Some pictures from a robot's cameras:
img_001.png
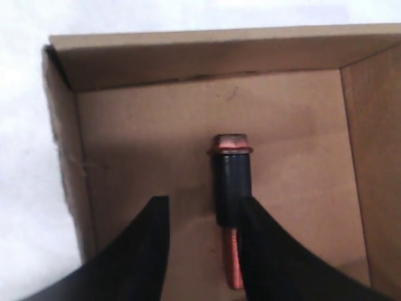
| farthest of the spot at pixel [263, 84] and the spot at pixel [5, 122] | spot at pixel [263, 84] |
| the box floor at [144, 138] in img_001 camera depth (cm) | 15.6 |
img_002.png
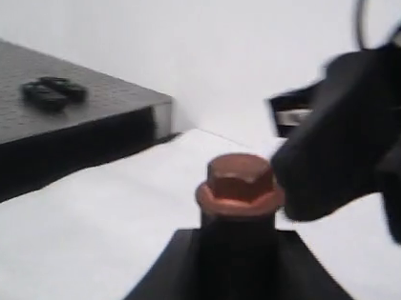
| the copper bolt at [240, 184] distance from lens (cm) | 9.9 |
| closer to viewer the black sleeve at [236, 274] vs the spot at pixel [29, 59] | black sleeve at [236, 274] |
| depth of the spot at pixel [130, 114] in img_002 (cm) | 85.3 |
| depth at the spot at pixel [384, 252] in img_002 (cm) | 62.9 |
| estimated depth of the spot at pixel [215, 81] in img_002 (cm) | 86.9 |
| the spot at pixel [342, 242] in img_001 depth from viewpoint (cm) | 18.7 |
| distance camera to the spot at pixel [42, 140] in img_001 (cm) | 15.3 |
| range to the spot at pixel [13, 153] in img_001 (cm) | 14.8 |
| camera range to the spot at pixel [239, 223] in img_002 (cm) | 9.9 |
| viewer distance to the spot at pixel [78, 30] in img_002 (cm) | 101.7 |
